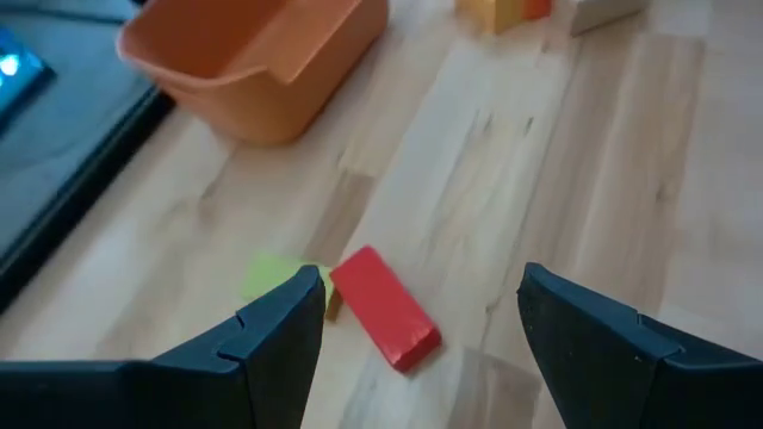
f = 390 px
Leave the rightmost of the two items and take the other. Which one gets taken, the green block at column 274, row 268 or the red block at column 403, row 333?
the green block
Suppose a straight sweep across the picture passes the red block at column 403, row 333 and then the green block at column 274, row 268. Does it end on the right or left side?
left
When a scanner sweeps this picture from top to bottom, does it reach the green block at column 274, row 268 later than the red block at column 403, row 333?
no
